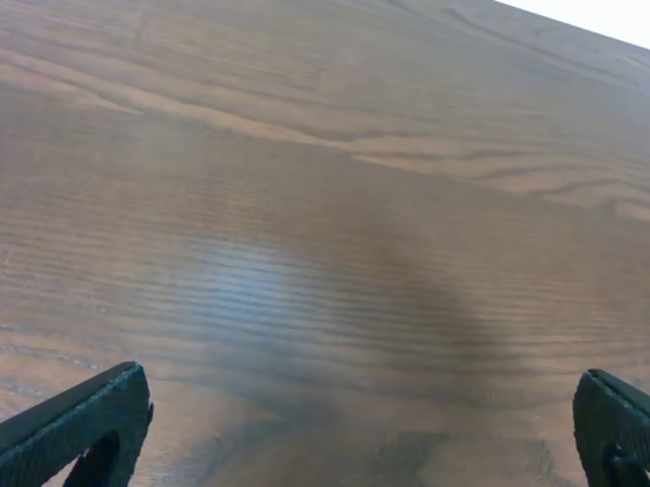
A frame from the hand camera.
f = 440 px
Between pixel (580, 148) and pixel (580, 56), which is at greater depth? Measured from the camera, the farther of pixel (580, 148) and pixel (580, 56) is pixel (580, 56).
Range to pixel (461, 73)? Pixel (461, 73) has a depth from the camera of 0.408 meters.
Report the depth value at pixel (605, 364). The camera is separated from pixel (605, 364) by 0.252 meters.
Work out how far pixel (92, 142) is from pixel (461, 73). The distance separating pixel (92, 142) and pixel (461, 73) is roughly 0.317 meters.
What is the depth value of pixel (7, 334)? The depth at pixel (7, 334) is 0.198 meters.
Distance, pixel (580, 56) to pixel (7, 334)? The distance of pixel (580, 56) from pixel (7, 334) is about 0.591 meters.
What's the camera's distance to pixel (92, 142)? Relative to the camera, pixel (92, 142) sits at a depth of 0.267 meters.
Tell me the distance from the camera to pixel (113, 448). Pixel (113, 448) sits 0.085 meters from the camera.
